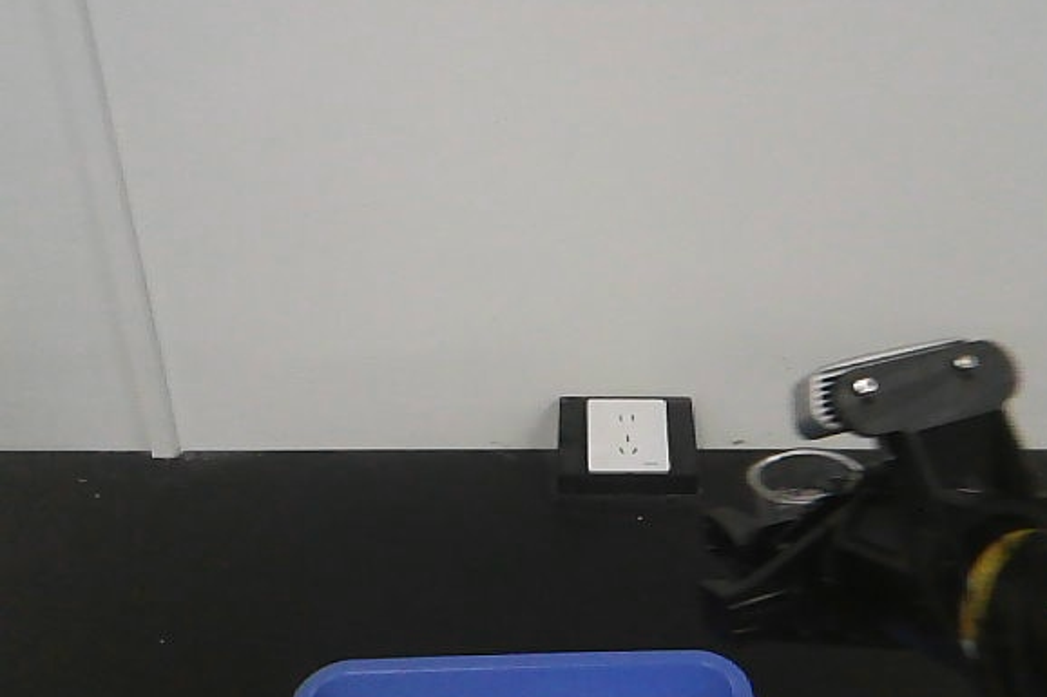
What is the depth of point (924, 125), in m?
0.867
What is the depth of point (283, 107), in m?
0.853
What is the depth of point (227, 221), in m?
0.901
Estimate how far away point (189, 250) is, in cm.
91.4
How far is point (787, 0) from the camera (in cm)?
81.8
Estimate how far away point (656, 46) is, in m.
0.829
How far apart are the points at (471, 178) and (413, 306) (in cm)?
15.1
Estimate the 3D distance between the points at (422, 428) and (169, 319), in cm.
29.1
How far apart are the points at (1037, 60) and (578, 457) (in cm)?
58.5
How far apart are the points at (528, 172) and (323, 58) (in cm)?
21.7
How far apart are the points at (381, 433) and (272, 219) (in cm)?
25.9
